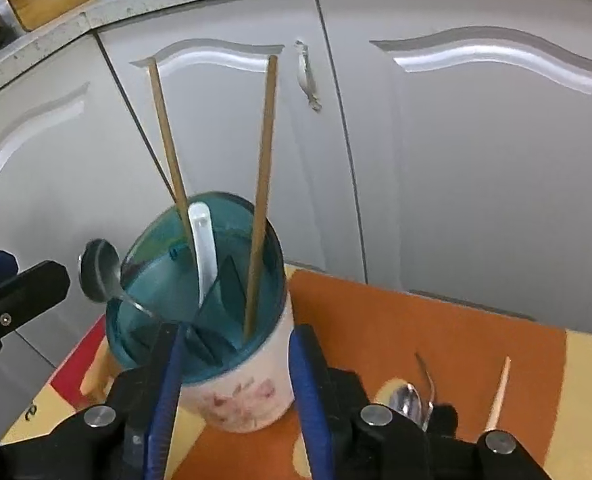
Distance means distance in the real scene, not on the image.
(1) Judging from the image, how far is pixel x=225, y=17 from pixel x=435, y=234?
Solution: Taking depth into account, pixel x=225, y=17 and pixel x=435, y=234 are 18.5 inches apart.
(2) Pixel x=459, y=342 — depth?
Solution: The camera is separated from pixel x=459, y=342 by 12.4 inches.
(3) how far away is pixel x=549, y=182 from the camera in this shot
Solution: The distance between the lens and pixel x=549, y=182 is 19.4 inches.
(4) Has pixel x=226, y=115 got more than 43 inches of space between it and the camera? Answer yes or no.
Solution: no
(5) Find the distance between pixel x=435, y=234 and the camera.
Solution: Relative to the camera, pixel x=435, y=234 sits at a depth of 26.3 inches.
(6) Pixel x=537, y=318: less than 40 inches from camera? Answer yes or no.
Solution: yes
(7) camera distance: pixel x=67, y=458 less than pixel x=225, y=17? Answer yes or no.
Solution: yes
